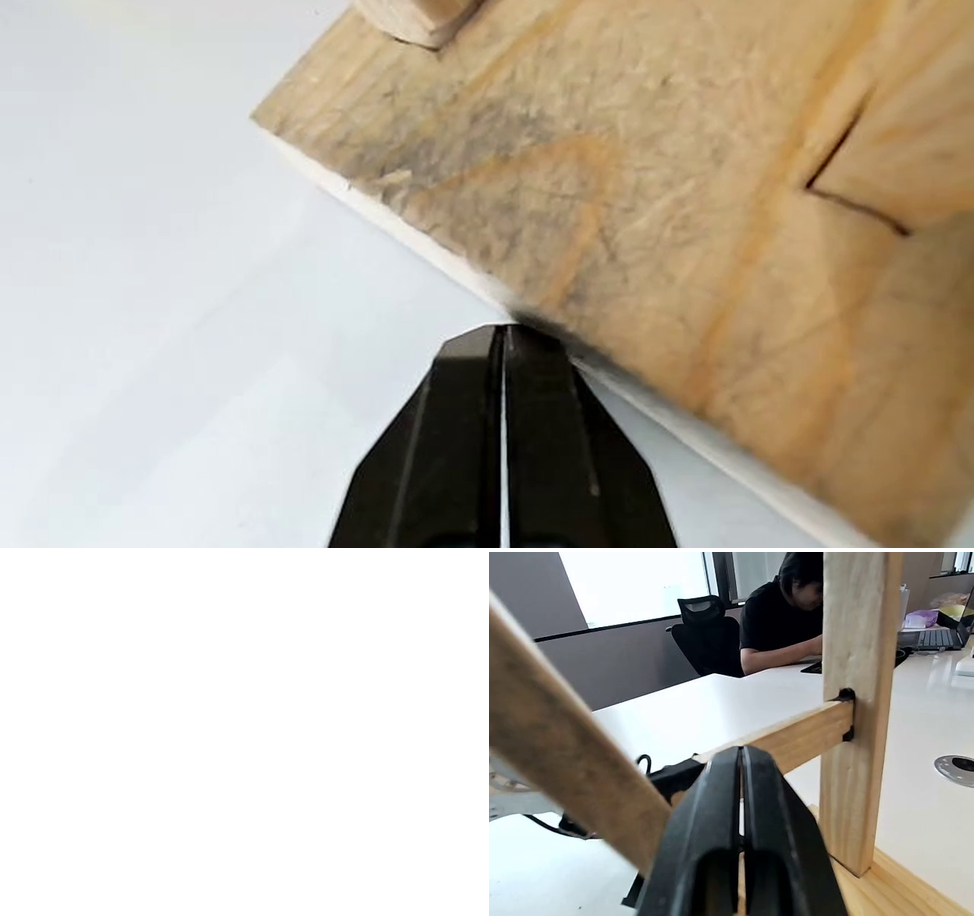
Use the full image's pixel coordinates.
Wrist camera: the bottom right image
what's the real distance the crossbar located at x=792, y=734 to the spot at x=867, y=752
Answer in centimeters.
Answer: 5.2 centimetres.
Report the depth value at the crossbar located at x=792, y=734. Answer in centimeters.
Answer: 12.1 centimetres.
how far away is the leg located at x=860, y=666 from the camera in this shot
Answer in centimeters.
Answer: 12.5 centimetres.
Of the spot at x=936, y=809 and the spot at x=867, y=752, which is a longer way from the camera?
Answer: The spot at x=936, y=809.
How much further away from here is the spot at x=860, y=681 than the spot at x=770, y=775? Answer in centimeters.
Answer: 5.2 centimetres.
